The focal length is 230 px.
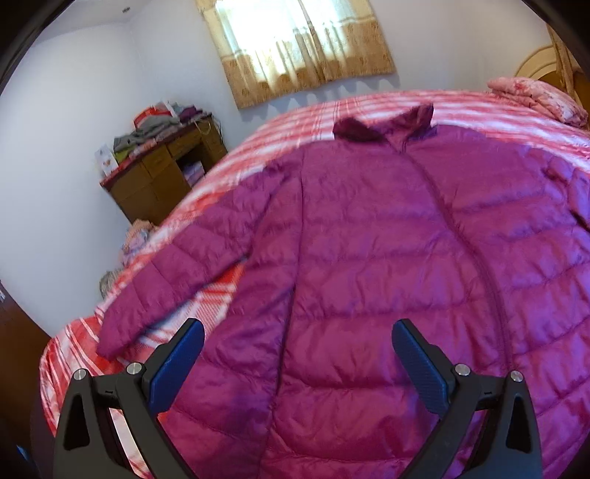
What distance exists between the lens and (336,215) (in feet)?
0.706

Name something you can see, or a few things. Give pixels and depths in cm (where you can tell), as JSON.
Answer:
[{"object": "magenta quilted puffer jacket", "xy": [369, 228], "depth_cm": 19.1}, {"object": "wooden cabinet", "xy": [162, 173], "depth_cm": 133.1}, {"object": "curtained window", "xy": [302, 44]}]

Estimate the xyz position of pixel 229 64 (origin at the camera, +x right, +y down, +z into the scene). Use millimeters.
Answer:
(-601, -1724, 1467)

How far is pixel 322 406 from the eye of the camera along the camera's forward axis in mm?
107

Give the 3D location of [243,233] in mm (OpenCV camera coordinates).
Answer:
(-60, -24, 262)

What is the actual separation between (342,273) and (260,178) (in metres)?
0.244

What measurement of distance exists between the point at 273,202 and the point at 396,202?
14.3cm

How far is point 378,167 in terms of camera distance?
0.881 ft

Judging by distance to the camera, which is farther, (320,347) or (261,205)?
(261,205)

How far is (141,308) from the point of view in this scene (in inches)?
8.65

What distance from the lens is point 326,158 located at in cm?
32.6

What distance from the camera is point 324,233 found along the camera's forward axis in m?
0.201

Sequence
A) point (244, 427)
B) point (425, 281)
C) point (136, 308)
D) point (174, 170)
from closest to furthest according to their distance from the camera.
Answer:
point (244, 427) → point (425, 281) → point (136, 308) → point (174, 170)

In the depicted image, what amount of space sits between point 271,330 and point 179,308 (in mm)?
134

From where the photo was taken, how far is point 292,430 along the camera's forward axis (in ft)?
0.332

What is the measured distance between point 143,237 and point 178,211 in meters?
1.198

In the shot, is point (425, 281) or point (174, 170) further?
point (174, 170)

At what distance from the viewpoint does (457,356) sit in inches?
3.82
